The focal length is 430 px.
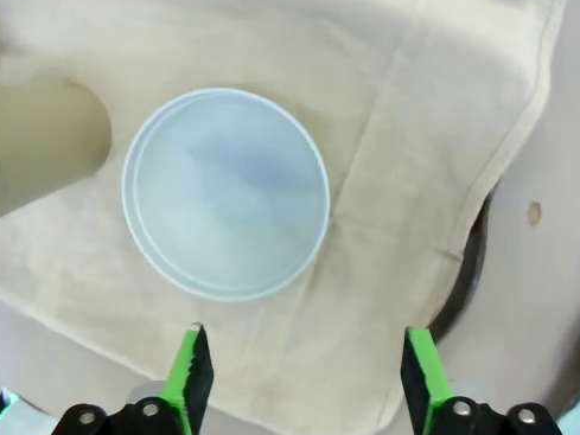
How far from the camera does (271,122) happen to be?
0.234m

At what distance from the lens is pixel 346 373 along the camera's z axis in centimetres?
28.4

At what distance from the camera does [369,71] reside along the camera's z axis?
9.29 inches

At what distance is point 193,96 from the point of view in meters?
0.218

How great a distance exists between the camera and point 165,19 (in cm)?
25.0

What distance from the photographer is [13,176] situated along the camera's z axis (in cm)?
18.5

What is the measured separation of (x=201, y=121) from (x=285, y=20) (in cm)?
7.8

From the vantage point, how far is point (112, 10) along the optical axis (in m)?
0.253

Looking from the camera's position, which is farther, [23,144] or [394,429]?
[394,429]

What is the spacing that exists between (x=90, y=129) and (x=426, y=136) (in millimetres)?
208

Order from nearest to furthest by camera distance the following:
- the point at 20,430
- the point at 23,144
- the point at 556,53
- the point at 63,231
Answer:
the point at 23,144 → the point at 556,53 → the point at 63,231 → the point at 20,430

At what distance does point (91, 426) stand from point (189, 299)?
0.696ft

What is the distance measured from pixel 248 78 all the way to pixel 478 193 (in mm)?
151

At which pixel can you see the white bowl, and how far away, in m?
(227, 193), 0.263 m

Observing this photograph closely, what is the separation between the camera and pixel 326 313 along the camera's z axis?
281 millimetres

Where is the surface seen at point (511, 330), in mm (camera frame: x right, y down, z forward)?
(157, 79, 270)

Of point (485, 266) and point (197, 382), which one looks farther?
point (485, 266)

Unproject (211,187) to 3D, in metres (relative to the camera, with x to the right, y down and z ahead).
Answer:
(-0.048, -0.018, 0.262)
